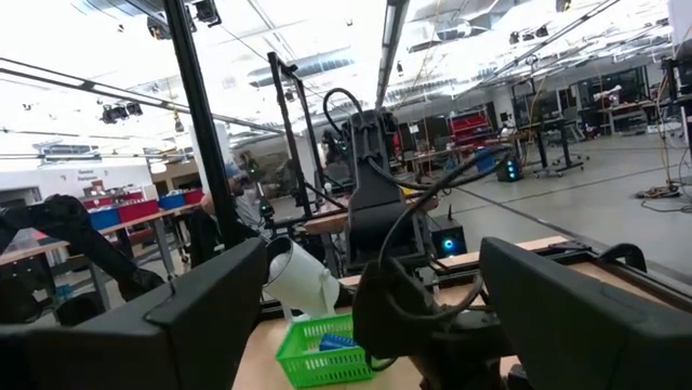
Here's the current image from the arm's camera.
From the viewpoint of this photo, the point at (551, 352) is 0.08 m away.
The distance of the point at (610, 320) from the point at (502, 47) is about 5.95 m.
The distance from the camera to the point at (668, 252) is 2.24 m.
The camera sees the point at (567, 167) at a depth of 5.00 m.
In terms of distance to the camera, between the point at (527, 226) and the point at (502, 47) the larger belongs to the point at (502, 47).
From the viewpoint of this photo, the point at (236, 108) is 5.04 m away.
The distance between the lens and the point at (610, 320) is 0.06 m.
